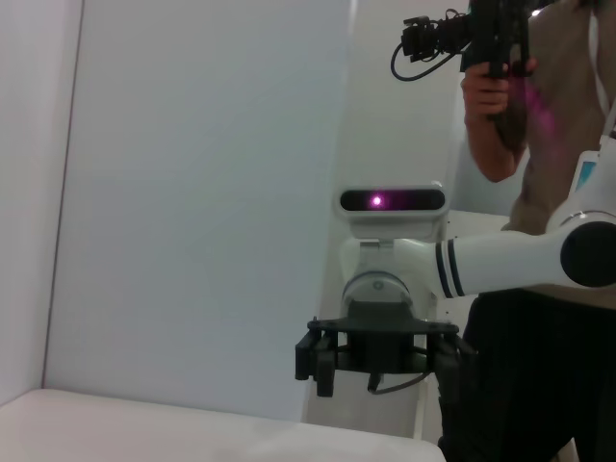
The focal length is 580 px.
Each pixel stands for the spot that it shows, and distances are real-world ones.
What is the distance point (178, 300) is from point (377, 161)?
1062 mm

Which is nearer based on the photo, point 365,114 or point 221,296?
point 221,296

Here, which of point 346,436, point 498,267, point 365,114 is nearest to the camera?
point 498,267

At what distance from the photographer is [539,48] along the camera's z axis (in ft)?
2.91

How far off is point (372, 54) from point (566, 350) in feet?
3.71

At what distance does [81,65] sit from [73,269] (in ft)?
1.00

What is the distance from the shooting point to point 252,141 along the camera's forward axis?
86.4 centimetres

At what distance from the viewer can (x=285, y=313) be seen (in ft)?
2.88

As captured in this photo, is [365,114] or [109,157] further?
[365,114]

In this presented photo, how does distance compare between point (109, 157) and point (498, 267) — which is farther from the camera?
point (109, 157)

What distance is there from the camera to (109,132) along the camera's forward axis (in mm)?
876

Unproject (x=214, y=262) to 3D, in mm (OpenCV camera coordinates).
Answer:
(-131, 43, 879)

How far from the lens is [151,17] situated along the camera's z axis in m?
0.86

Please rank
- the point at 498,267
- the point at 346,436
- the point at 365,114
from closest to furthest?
the point at 498,267
the point at 346,436
the point at 365,114

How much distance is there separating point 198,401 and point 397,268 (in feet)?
1.45

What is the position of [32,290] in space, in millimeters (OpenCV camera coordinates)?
(-381, 80, 837)

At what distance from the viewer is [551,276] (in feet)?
1.85

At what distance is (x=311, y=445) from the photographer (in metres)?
0.79

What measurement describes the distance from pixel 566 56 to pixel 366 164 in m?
0.97

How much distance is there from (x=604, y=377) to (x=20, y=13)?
966mm

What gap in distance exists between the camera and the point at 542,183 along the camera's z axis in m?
0.89

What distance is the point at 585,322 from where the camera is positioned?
928 millimetres

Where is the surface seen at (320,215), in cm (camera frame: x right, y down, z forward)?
(2.9, -2.7, 86.9)
